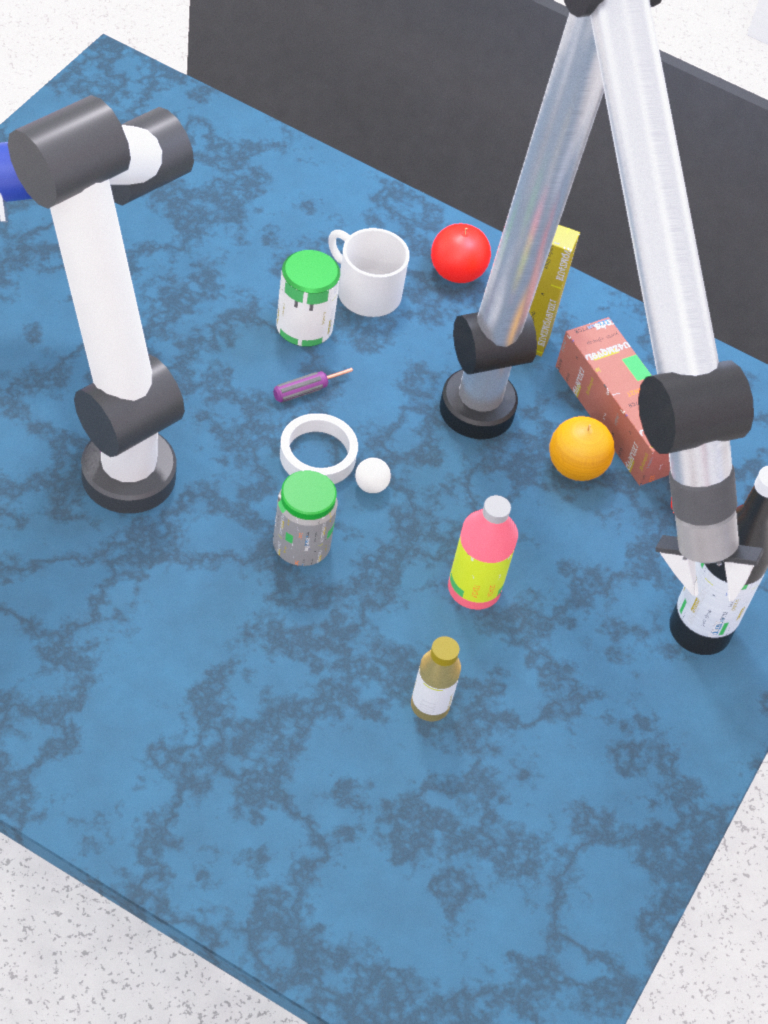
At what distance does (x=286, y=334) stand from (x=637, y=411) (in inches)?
18.16

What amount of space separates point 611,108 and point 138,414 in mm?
661

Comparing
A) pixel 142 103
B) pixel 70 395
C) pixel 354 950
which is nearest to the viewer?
pixel 354 950

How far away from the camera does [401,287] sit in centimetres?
240.4

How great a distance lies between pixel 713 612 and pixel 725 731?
13.9 centimetres

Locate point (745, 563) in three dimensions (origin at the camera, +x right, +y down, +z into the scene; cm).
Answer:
(34.6, 4.9, 174.8)

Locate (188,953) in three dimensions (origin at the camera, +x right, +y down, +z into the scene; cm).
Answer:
(-27.7, 62.5, 259.0)

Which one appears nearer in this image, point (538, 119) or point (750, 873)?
point (538, 119)

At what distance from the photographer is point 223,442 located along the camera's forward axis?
226.5cm

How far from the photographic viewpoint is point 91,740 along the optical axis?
2003 millimetres

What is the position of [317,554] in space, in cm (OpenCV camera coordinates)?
(-7.8, 5.0, 215.3)

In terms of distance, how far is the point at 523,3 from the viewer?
8.423 ft

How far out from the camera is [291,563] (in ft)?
7.096

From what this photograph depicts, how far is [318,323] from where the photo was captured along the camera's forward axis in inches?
91.95

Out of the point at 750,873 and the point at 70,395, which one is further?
the point at 750,873

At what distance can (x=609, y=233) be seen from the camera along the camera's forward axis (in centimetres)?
278.1

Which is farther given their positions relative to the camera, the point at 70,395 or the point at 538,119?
the point at 70,395

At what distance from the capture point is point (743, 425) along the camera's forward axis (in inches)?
65.59

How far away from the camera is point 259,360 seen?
2349 mm

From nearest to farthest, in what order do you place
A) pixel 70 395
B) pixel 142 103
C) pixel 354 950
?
pixel 354 950 → pixel 70 395 → pixel 142 103

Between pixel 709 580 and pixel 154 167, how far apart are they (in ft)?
2.613

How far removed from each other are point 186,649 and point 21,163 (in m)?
0.573

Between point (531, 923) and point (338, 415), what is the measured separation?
70.5 cm
